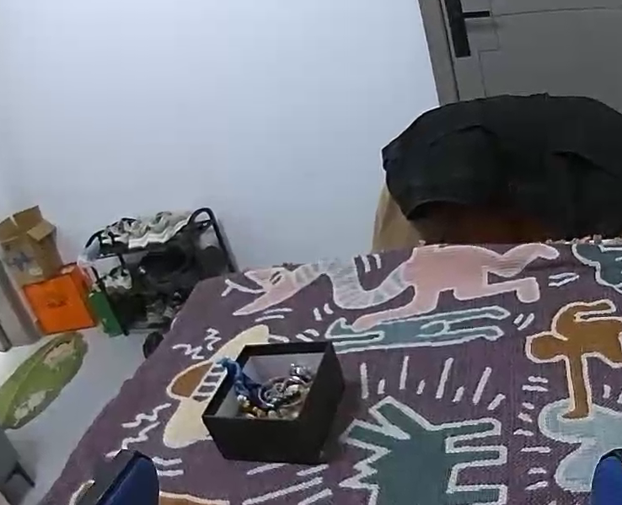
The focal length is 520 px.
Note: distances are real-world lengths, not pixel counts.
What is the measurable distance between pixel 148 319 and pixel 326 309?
6.165 feet

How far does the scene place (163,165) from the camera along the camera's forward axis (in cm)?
221.1

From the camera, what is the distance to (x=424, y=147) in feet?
2.930

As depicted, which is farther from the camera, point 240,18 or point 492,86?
point 240,18

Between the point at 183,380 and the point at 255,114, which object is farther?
the point at 255,114

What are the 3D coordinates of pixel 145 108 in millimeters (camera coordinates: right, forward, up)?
(-719, 2107, 626)

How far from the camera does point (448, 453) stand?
0.415m

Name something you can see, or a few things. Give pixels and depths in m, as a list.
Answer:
- black jacket [522,165]: 0.817 m

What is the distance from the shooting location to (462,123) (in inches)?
34.31

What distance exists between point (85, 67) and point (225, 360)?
2.049m

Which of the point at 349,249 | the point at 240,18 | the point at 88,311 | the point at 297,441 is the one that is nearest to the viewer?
the point at 297,441

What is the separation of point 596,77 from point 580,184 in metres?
1.128

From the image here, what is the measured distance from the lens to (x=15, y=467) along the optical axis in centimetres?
154.6

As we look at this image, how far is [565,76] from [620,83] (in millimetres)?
212

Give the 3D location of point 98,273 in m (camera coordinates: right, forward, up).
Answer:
(-1.022, 2.344, -0.081)

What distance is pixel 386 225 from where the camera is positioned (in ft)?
3.004

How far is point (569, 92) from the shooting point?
1627 millimetres

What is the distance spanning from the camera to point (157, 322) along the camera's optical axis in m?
2.343
